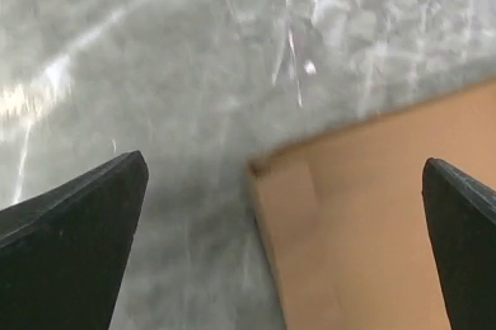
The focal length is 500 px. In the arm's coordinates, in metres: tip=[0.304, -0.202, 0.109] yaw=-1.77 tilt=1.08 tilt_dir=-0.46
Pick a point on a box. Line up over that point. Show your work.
Box: at (338, 199)
Where the gripper would land: (201, 168)
Error right in the image ≈ 0.074 m
Error up in the image ≈ -0.015 m
Image right, in the arm's axes = (cos(yaw), sin(yaw)) = (cos(-1.77), sin(-1.77)) = (-0.198, -0.980)
Image up, in the arm's axes = (-sin(yaw), cos(yaw)) = (0.980, -0.198)
Move = error right * image right + error up * image up = 0.074 * (-0.198, -0.980) + (-0.015) * (0.980, -0.198) = (-0.029, -0.070) m
Target = tip + move = (0.304, -0.202) + (-0.029, -0.070) = (0.275, -0.272) m
Distance to move = sqrt((-0.029)^2 + (-0.070)^2) = 0.076 m
Lined up already (within 0.02 m)? 0.076 >= 0.02, so no
